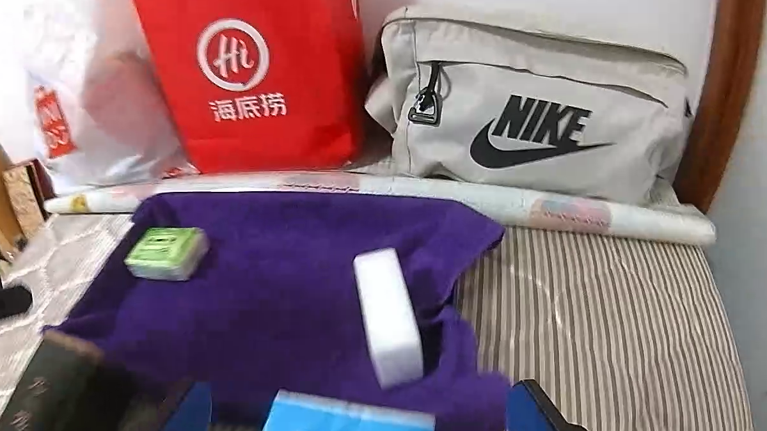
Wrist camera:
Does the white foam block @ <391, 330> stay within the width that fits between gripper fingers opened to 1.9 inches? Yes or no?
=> yes
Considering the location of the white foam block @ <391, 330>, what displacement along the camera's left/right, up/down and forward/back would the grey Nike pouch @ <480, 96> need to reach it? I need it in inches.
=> left 3.7, then down 7.8, then back 3.7
